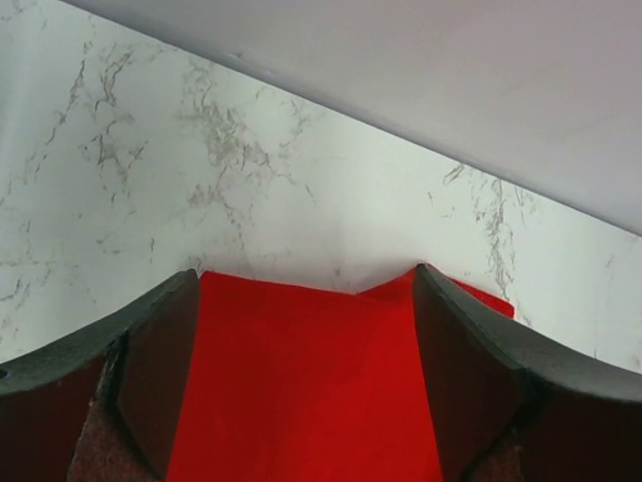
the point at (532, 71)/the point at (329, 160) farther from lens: point at (329, 160)
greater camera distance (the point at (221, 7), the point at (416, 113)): point at (416, 113)
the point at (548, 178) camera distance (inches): 11.2
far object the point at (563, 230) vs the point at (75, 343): point at (563, 230)
